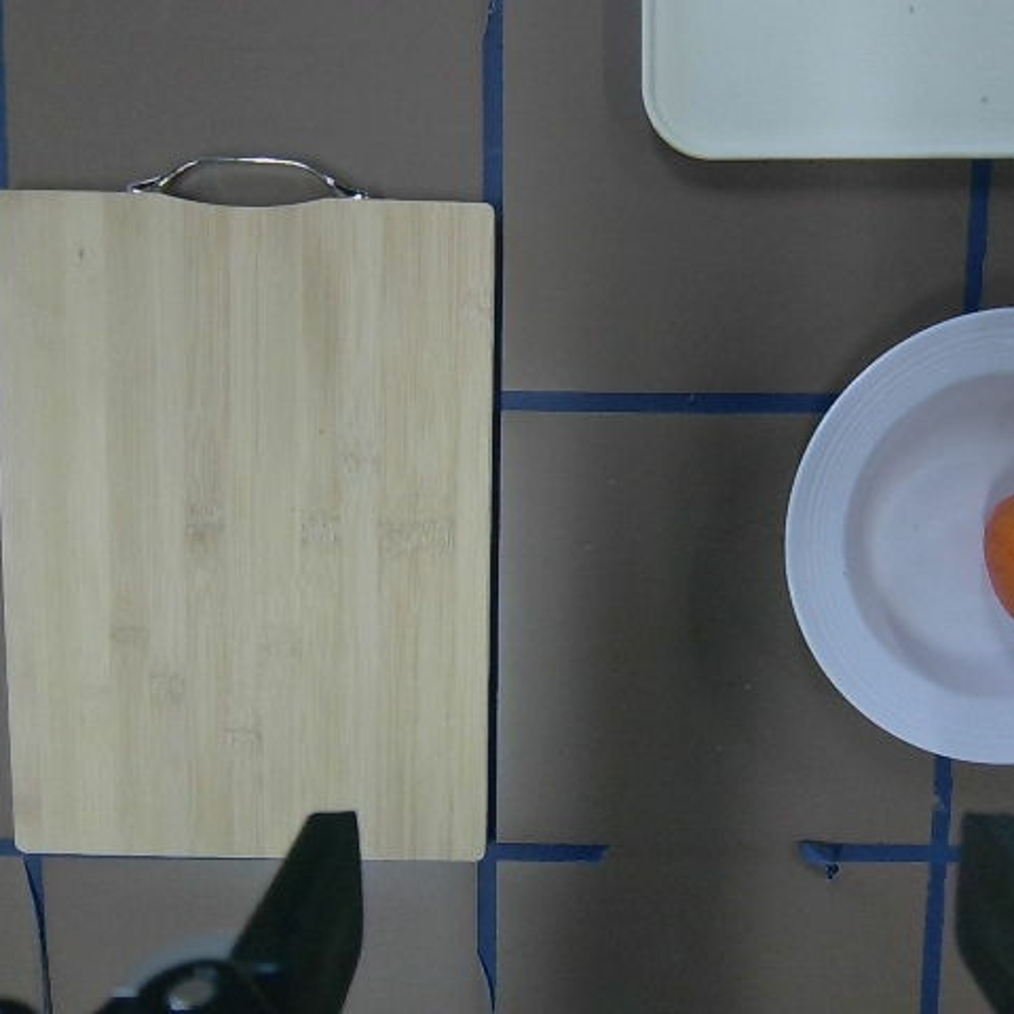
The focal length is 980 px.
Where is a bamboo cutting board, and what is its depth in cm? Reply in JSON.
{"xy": [248, 391], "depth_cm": 48.2}
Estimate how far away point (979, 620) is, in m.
0.503
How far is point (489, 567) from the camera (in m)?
0.495
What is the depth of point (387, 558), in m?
0.491
